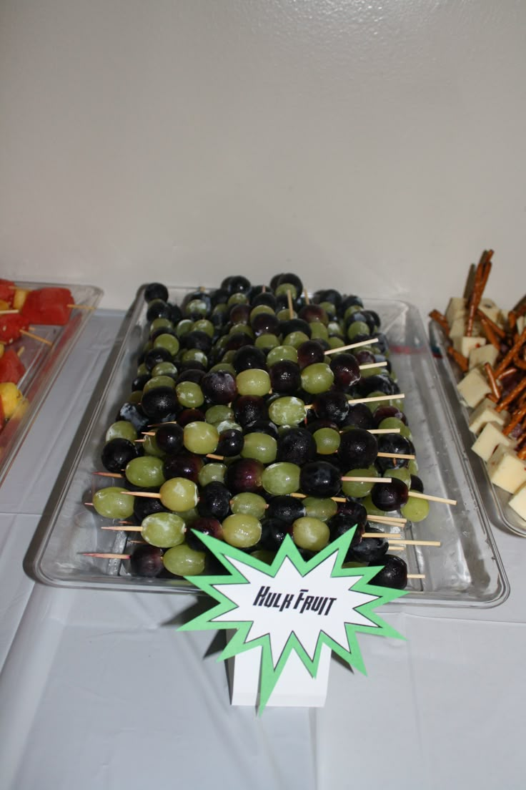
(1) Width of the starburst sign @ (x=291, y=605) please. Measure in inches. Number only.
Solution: 4.8
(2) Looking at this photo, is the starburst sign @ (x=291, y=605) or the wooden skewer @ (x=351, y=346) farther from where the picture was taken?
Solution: wooden skewer
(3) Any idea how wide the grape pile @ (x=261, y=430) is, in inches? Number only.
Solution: 8.5
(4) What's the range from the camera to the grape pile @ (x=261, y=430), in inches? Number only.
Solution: 20.7
